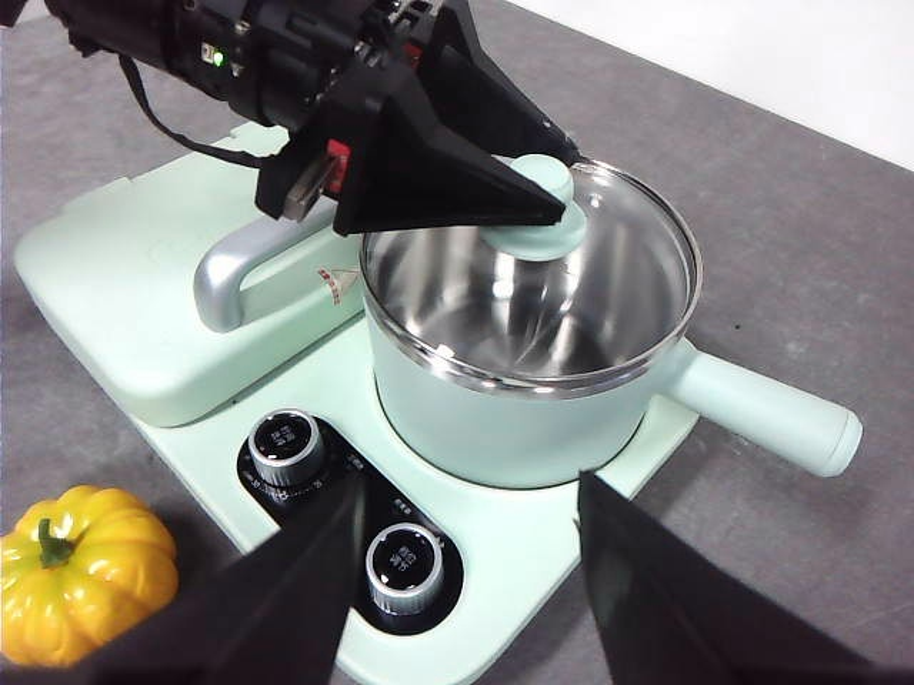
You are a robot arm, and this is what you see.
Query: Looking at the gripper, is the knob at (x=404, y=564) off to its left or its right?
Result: left
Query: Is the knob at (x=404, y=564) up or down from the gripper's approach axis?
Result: down
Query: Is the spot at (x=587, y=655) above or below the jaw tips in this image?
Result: below
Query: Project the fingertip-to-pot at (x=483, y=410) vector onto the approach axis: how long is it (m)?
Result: 0.142
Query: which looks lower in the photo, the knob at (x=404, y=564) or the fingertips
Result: the knob at (x=404, y=564)
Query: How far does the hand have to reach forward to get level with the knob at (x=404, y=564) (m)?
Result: 0.120
